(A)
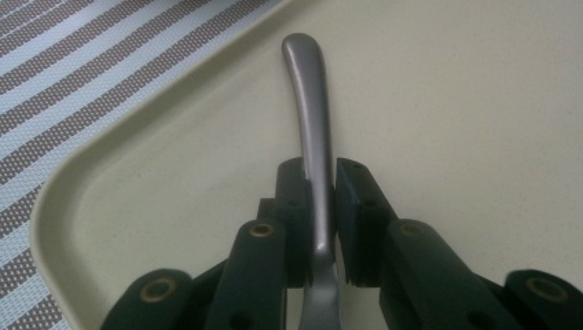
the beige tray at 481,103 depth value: 14.2 centimeters
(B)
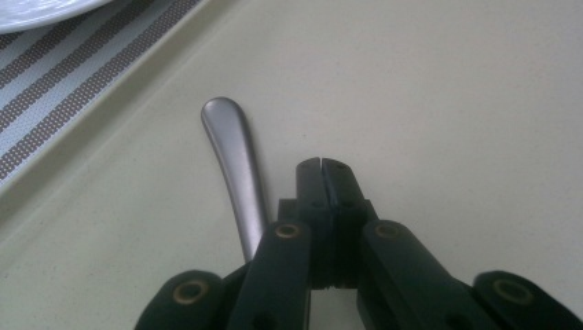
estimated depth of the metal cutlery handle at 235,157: 13.0 centimeters
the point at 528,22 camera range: 15.1 centimeters
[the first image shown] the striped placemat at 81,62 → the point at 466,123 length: 19.6 centimeters
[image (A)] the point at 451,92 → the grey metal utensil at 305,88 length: 7.5 centimeters
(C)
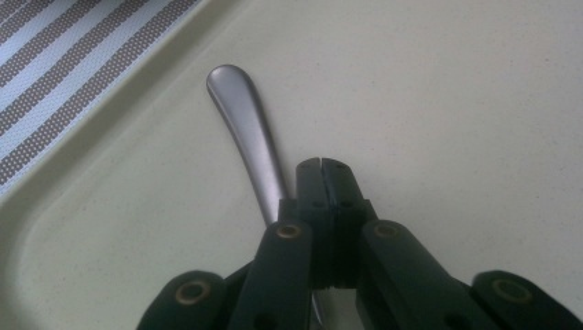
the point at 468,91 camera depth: 12.5 centimeters
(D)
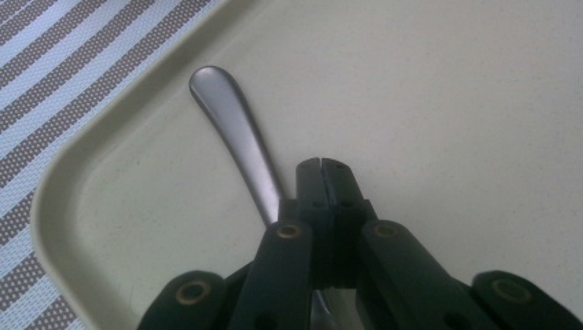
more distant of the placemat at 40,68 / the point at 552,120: the placemat at 40,68
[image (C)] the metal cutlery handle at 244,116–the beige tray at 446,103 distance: 8.5 centimeters
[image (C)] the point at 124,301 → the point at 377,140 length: 11.6 centimeters
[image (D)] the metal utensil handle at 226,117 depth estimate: 12.4 centimeters
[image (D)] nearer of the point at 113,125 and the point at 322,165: the point at 322,165
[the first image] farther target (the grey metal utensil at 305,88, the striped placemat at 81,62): the striped placemat
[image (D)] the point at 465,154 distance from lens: 11.7 centimeters
